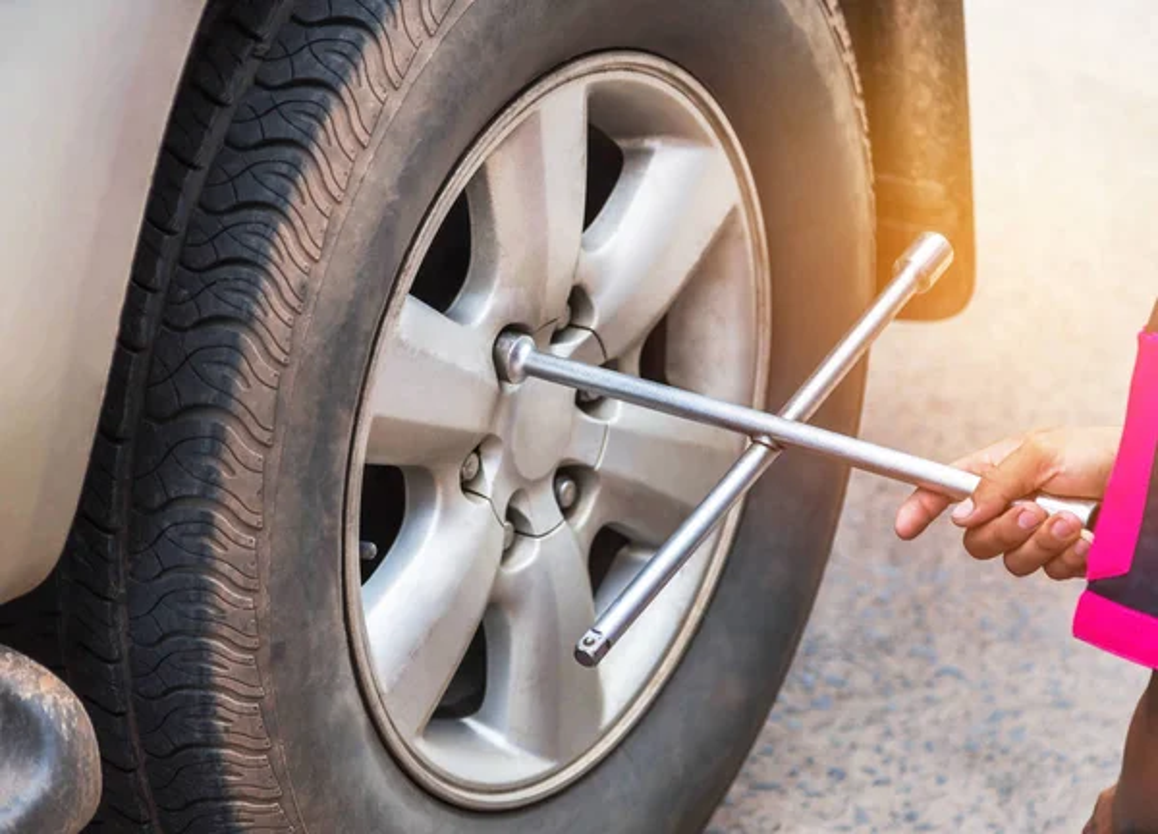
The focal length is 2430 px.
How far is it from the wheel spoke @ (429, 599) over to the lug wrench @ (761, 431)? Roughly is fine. 0.2 m
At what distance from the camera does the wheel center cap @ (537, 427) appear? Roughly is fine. 1.4 m
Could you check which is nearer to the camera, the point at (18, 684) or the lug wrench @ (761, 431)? The point at (18, 684)
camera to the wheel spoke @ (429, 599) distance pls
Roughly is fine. 1.4 m
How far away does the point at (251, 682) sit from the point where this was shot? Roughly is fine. 1.2 m
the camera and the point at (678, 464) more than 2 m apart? No
